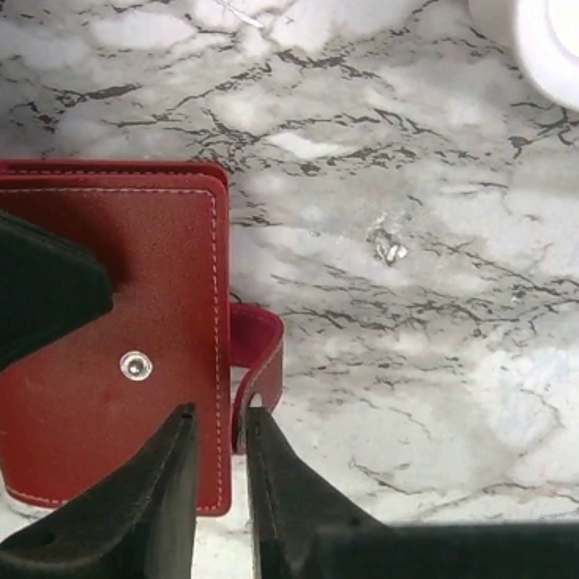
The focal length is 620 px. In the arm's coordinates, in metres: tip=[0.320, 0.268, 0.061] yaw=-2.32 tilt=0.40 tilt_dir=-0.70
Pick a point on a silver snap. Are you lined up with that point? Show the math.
Silver snap: at (134, 363)
Going straight down, the gripper lands at: (226, 380)
Error right in the picture ≈ -0.025 m
Error up in the picture ≈ 0.004 m
Picture right, in the arm's axes = (cos(yaw), sin(yaw)) = (cos(-2.32), sin(-2.32)) = (-0.681, -0.732)
Picture up, in the arm's axes = (-sin(yaw), cos(yaw)) = (0.732, -0.681)
Move = error right × picture right + error up × picture up = -0.025 × (-0.681, -0.732) + 0.004 × (0.732, -0.681) = (0.020, 0.016) m
Target = tip + move = (0.320, 0.268) + (0.020, 0.016) = (0.340, 0.284) m
Length of the move = √(0.020² + 0.016²) = 0.026 m
Lined up (within 0.02 m)? 0.026 ≥ 0.02, so no
